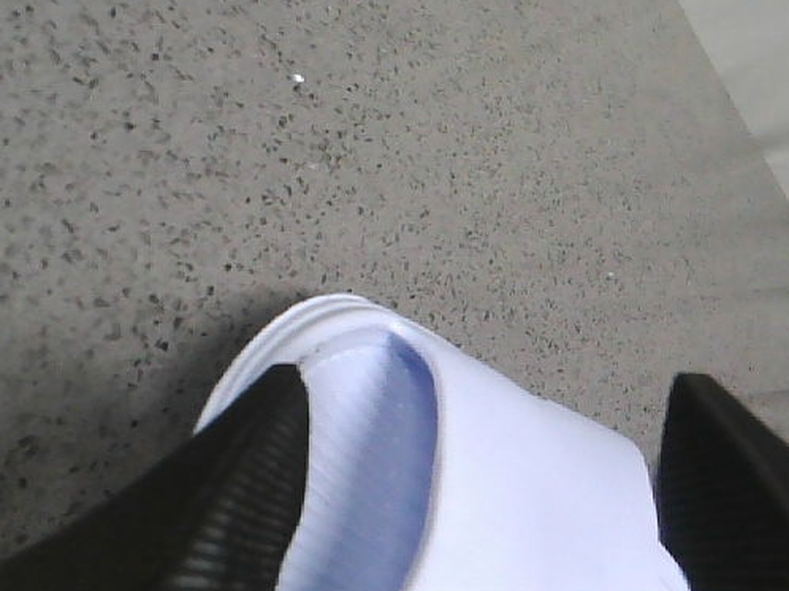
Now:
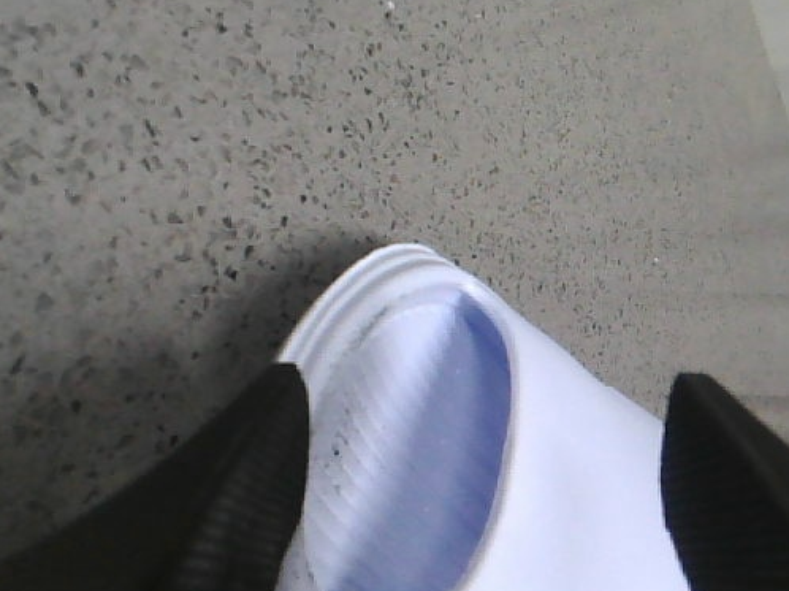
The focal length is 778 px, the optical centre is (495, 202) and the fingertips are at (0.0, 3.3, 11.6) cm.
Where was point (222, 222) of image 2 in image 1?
[148, 300]
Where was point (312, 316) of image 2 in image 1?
[231, 373]
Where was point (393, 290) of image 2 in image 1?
[310, 340]
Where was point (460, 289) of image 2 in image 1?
[385, 329]
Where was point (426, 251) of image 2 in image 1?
[353, 298]
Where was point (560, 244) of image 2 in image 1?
[503, 273]
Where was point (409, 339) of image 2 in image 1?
[341, 382]
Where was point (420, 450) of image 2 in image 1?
[367, 484]
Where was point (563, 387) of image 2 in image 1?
[496, 405]
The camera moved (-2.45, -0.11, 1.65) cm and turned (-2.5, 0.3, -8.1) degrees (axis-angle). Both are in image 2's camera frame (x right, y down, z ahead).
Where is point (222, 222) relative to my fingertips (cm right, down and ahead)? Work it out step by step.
Same point in image 1: (148, 300)
Lens distortion: small
Corrected for the turn = (148, 300) rotated by (2.5, -0.3, 8.1) degrees = (136, 216)
Parallax in x = 136 - 222 = -86 px
Pixels from centre = 136 - 495 = -359 px
Depth = (focal length * move right - pixels from centre * move ahead) / parallax = (778 * (-2.45) - (-359) * 1.65) / (-86) = (-1906.1 - (-592.35)) / (-86) = -1313.75 / (-86) = 15.3 cm
Right of the camera = (x - centre x) * depth / focal length = (222 - 495) * 15.3 / 778 = -5.4 cm
Down from the camera = (y - centre y) * depth / focal length = (222 - 202) * 15.3 / 778 = 0.4 cm
From the fingertips = (right, down, depth) - fingertips = (-5.4, 0.4, 15.3) - (0.0, 3.3, 11.6) = (-5.4, -2.9, 3.7) cm
Is that point where the fingertips would close? no
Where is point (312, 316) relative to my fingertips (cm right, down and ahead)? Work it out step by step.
Same point in image 1: (231, 373)
Lens distortion: small
Corrected for the turn = (231, 373) rotated by (2.5, -0.3, 8.1) degrees = (209, 299)
Parallax in x = 209 - 312 = -103 px
Pixels from centre = 209 - 495 = -286 px
Depth = (focal length * move right - pixels from centre * move ahead) / parallax = (778 * (-2.45) - (-286) * 1.65) / (-103) = (-1906.1 - (-471.9)) / (-103) = -1434.2 / (-103) = 13.9 cm
Right of the camera = (x - centre x) * depth / focal length = (312 - 495) * 13.9 / 778 = -3.3 cm
Down from the camera = (y - centre y) * depth / focal length = (316 - 202) * 13.9 / 778 = 2.0 cm
From the fingertips = (right, down, depth) - fingertips = (-3.3, 2.0, 13.9) - (0.0, 3.3, 11.6) = (-3.3, -1.3, 2.3) cm
Is that point where the fingertips would close? no
